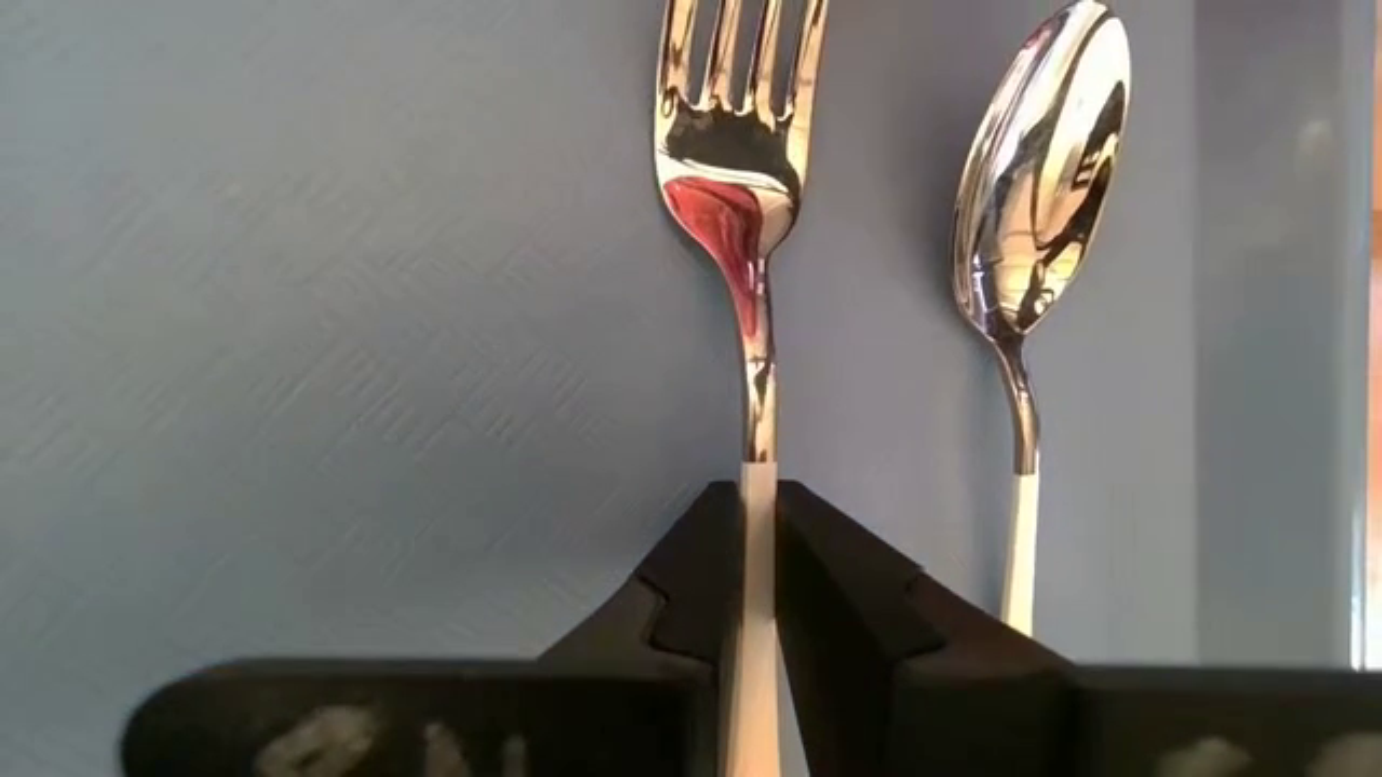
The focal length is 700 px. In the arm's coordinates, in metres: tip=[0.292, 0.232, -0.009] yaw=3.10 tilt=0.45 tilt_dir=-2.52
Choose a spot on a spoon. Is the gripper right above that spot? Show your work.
Spoon: pixel (1041, 175)
Where the gripper would land: (758, 509)
Gap right in the image ≈ 0.036 m
Gap up in the image ≈ 0.051 m
Image right, in the arm's axes = (cos(yaw), sin(yaw)) = (cos(3.10), sin(3.10)) = (-0.999, 0.042)
Image up, in the arm's axes = (-sin(yaw), cos(yaw)) = (-0.042, -0.999)
Move = gap right × image right + gap up × image up = 0.036 × (-0.999, 0.042) + 0.051 × (-0.042, -0.999) = (-0.038, -0.049) m
Goal = tip + move = (0.292, 0.232) + (-0.038, -0.049) = (0.254, 0.183) m
Length of the move = √((-0.038)² + (-0.049)²) = 0.062 m
Lined up (within 0.02 m)? 0.062 ≥ 0.02, so no
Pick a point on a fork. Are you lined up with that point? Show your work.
Fork: pixel (733, 130)
Where the gripper would land: (758, 509)
Gap right in the image ≈ -0.008 m
Gap up in the image ≈ 0.055 m
Image right, in the arm's axes = (cos(yaw), sin(yaw)) = (cos(3.10), sin(3.10)) = (-0.999, 0.042)
Image up, in the arm's axes = (-sin(yaw), cos(yaw)) = (-0.042, -0.999)
Move = gap right × image right + gap up × image up = -0.008 × (-0.999, 0.042) + 0.055 × (-0.042, -0.999) = (0.006, -0.055) m
Goal = tip + move = (0.292, 0.232) + (0.006, -0.055) = (0.298, 0.177) m
Length of the move = √(0.006² + (-0.055)²) = 0.055 m
Lined up (within 0.02 m)? 0.055 ≥ 0.02, so no
